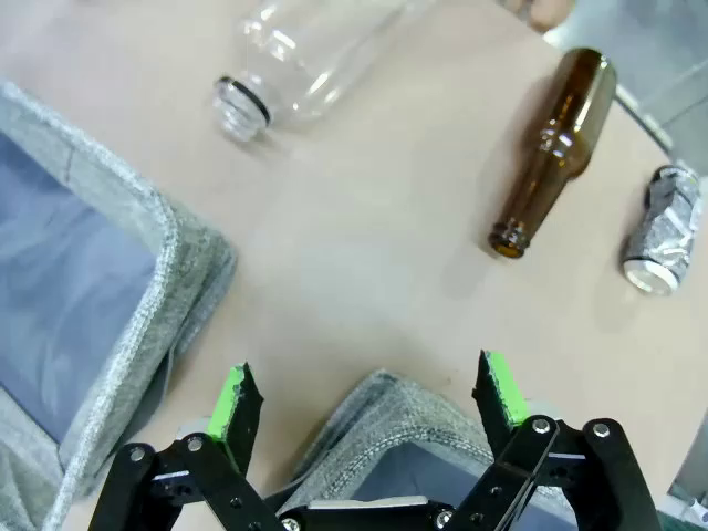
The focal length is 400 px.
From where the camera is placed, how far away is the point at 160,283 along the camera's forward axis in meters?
0.143

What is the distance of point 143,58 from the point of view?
0.252 metres

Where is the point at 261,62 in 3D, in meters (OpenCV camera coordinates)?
(-0.067, -0.154, 0.262)

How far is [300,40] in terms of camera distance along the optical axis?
0.268 metres

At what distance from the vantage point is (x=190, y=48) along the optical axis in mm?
257

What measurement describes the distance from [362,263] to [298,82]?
0.137m

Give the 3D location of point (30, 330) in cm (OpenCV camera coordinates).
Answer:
(-22.6, 3.9, 21.6)

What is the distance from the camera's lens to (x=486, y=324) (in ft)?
0.867

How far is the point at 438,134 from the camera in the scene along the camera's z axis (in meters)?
0.273

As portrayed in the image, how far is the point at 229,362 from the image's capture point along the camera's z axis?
241 mm

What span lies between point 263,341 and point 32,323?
0.170 m

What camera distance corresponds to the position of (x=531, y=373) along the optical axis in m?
0.266

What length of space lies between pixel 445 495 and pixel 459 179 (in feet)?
0.715

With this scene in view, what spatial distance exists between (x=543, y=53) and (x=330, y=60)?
19.3cm

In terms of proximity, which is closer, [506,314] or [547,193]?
[547,193]

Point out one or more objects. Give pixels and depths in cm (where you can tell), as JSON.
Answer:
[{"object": "CAN basket", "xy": [405, 425]}, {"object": "brown bottle", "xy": [555, 149], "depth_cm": 23.9}, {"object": "dented silver can", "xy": [659, 229], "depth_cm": 25.0}]
